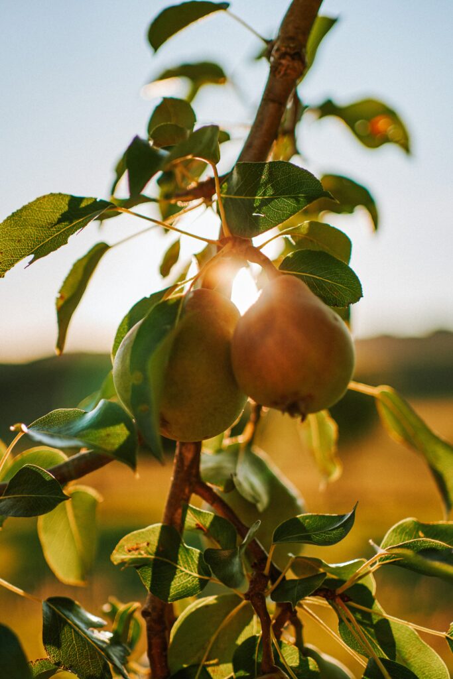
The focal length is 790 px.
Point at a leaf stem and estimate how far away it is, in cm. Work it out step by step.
Pixel: (166, 225)
Opposite edges: (115, 207), (218, 242)
Span in pixels = sqrt((218 - 115)^2 + (242 - 207)^2) = 109 px
Actual span: about 6.1 cm
Depth = focal length * actual span / span in pixels = 790 * 6.1 / 109 = 44.2 cm
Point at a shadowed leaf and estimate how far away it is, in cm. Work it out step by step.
Pixel: (76, 289)
Opposite edges: (57, 351), (96, 243)
Span in pixels = sqrt((96 - 57)^2 + (351 - 243)^2) = 115 px
Actual span: about 7.1 cm
Depth = focal length * actual span / span in pixels = 790 * 7.1 / 115 = 48.8 cm
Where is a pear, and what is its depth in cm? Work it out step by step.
Pixel: (194, 370)
Opposite edges: (181, 440), (207, 289)
Span in pixels = sqrt((207 - 181)^2 + (440 - 289)^2) = 153 px
Actual span: about 7.7 cm
Depth = focal length * actual span / span in pixels = 790 * 7.7 / 153 = 39.8 cm
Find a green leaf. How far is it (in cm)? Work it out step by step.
Pixel: (151, 369)
Opposite edges: (152, 453), (160, 302)
Span in pixels = sqrt((160 - 152)^2 + (453 - 302)^2) = 151 px
Actual span: about 6.8 cm
Depth = focal length * actual span / span in pixels = 790 * 6.8 / 151 = 35.6 cm
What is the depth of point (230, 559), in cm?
42.1
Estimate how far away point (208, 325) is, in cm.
40.2
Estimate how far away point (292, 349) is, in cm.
36.0
